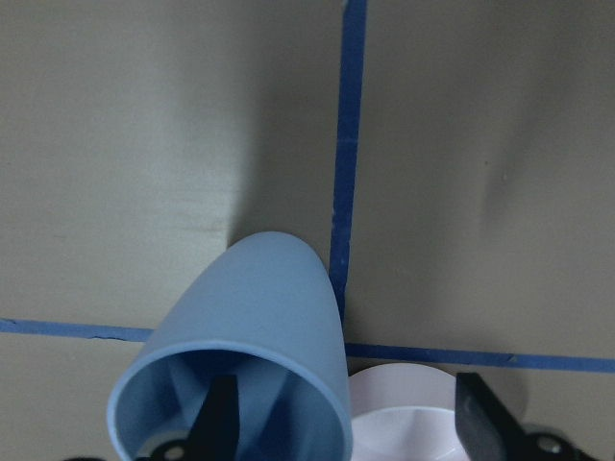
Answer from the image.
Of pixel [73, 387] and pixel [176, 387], pixel [176, 387] is higher.
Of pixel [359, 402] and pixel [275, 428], pixel [275, 428] is higher.
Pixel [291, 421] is 69 millimeters above the table.
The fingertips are 83 millimeters off the table.
